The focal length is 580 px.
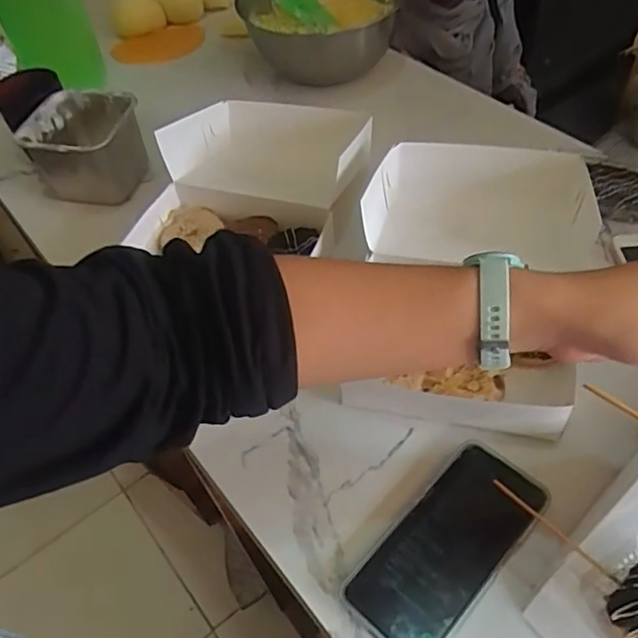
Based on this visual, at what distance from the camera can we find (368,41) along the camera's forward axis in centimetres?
80.4

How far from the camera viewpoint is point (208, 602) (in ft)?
3.907

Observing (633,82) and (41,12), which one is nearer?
(41,12)

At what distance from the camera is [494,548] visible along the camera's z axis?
16.27 inches

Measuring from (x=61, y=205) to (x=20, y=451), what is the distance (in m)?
0.577

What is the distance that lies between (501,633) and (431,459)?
0.137m

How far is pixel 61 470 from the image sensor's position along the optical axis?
11.78 inches

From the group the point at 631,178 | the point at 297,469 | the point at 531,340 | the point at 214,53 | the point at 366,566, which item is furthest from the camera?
the point at 214,53

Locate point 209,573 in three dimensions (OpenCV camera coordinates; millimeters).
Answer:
(-229, 536, 1202)

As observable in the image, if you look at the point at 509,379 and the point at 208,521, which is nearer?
the point at 509,379

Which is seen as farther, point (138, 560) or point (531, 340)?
point (138, 560)

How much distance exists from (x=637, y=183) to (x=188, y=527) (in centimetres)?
104.2

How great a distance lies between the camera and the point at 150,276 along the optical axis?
315 mm

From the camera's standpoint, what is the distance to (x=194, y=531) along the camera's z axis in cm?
121.5

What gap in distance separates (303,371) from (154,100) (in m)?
0.873

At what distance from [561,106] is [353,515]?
166.7cm

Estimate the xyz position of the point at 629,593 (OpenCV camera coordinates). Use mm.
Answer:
(177, 156, 316)

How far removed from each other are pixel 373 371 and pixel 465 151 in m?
0.376

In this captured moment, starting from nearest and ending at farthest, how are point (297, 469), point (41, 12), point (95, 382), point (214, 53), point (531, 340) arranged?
point (95, 382), point (531, 340), point (297, 469), point (41, 12), point (214, 53)

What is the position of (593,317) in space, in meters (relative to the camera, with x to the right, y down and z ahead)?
(0.137, 0.000, 0.286)

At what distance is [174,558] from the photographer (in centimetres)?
121.3

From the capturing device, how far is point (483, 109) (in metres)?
0.785

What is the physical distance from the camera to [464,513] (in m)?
0.432
